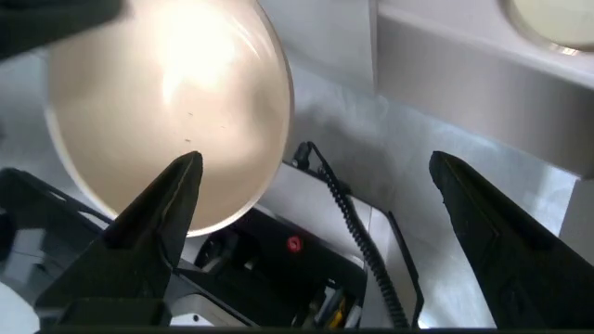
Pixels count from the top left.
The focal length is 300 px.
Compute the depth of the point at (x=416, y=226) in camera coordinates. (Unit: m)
0.71
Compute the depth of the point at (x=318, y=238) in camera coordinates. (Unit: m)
0.52
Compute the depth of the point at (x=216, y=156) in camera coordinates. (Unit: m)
0.23
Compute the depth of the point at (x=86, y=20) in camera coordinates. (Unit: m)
0.17
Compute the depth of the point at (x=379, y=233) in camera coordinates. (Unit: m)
0.50
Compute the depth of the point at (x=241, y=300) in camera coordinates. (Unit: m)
0.39
